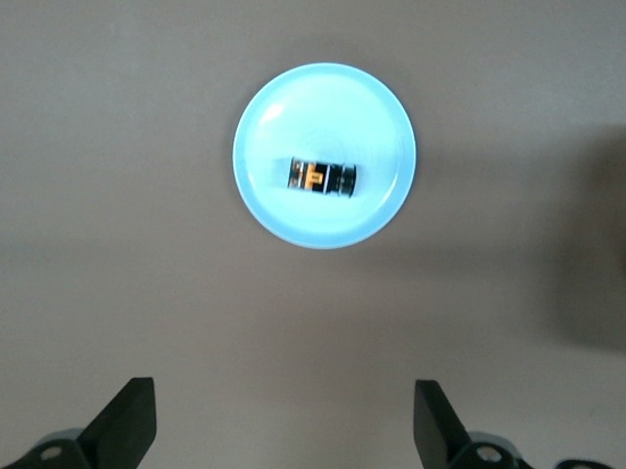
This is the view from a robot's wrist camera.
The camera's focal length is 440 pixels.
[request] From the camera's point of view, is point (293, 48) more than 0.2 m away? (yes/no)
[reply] Yes.
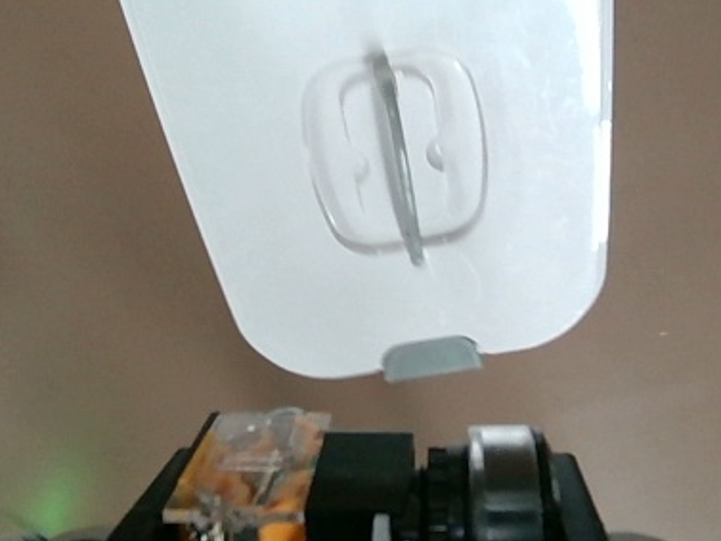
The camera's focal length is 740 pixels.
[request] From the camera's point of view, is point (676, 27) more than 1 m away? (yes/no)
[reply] No.
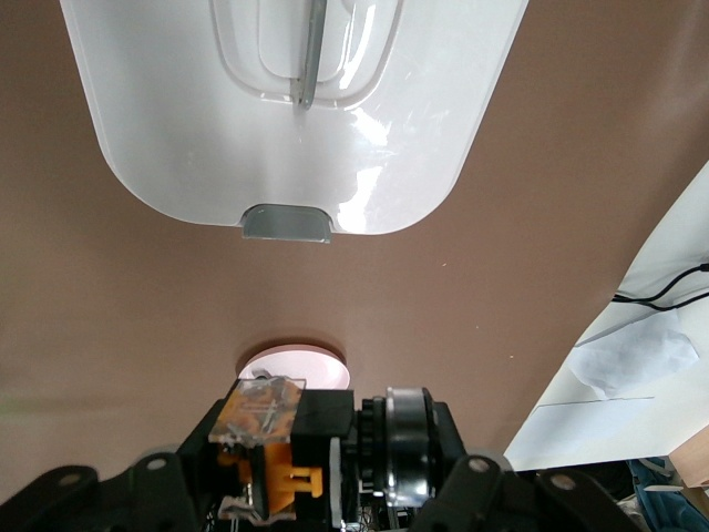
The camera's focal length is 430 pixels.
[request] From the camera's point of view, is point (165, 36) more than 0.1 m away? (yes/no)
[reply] Yes.
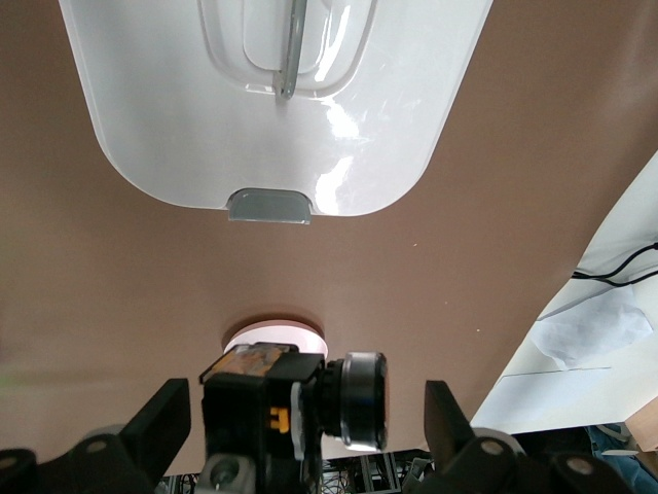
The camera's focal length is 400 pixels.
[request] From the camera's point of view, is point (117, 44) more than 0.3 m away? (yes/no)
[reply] No.
